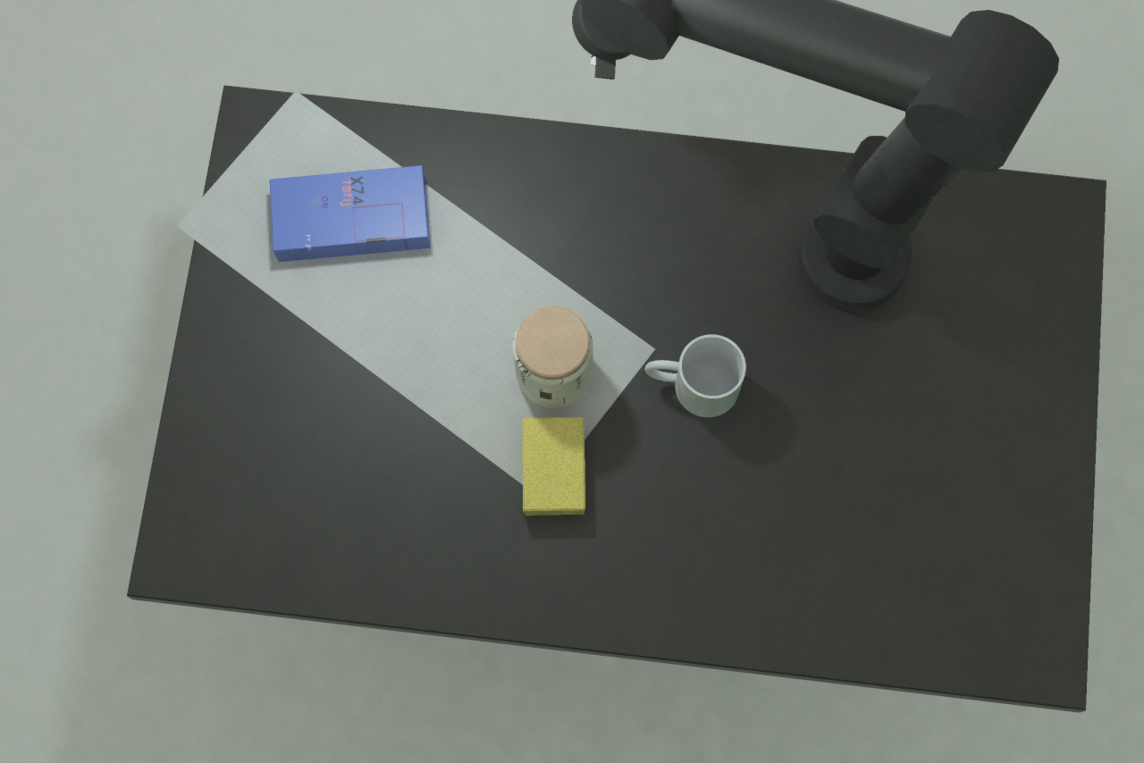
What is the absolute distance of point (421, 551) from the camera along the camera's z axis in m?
1.957

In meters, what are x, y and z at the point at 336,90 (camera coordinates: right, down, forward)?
(-0.377, -0.466, 2.799)

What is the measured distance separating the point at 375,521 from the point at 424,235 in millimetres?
334

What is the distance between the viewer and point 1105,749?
2.509m

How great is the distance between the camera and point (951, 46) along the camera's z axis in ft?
5.064

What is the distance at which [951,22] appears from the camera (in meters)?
2.826

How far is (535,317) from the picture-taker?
190.4 centimetres

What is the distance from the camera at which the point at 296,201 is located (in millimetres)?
2032

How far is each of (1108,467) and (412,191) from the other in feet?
3.953

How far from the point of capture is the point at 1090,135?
9.089ft

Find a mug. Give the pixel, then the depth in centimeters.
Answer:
(705, 374), 200.8 centimeters

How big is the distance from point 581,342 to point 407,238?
0.871 feet

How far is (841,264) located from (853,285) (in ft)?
0.124

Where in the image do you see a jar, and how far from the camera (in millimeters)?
[553,356], 1892 millimeters

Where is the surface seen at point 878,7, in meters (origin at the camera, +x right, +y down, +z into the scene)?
(0.497, -0.607, 2.834)

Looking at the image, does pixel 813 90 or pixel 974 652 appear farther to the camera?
pixel 813 90

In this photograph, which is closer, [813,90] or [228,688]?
[228,688]

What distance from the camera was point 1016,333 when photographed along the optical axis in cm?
202.3

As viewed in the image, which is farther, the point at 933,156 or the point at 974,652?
the point at 974,652
